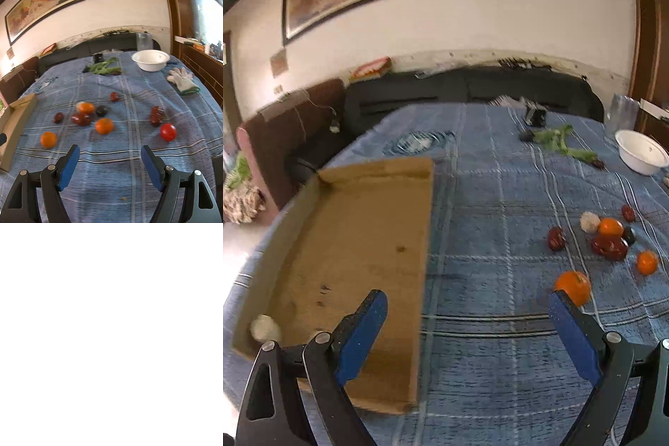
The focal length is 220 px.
Find the distance between the spot at (x=637, y=158) and the camera. Give it in cm. A rough figure will do.
roughly 30 cm
depth from camera for the spot at (x=298, y=213)
Give it in cm. A rough figure will do.
roughly 27 cm
What's the spatial distance between the shallow cardboard box seen at (x=356, y=240) and the sofa seen at (x=469, y=88), in cm? A rough figure will do.
roughly 126 cm
Find the distance between the shallow cardboard box seen at (x=356, y=240) and the camera. Give it in cm. A rough figure will do.
roughly 24 cm
Report the depth value at the big dark red date seen at (x=609, y=245). Give it in cm. A rough figure will do.
roughly 19 cm
How far back from the lens is the spot at (x=548, y=239), in cm? A rough figure will do.
roughly 22 cm
Tell me which of the sofa seen at (x=469, y=88) and the spot at (x=592, y=153) is more distant from the lens.
the sofa seen at (x=469, y=88)
the spot at (x=463, y=387) further from lens than the spot at (x=627, y=175)
no
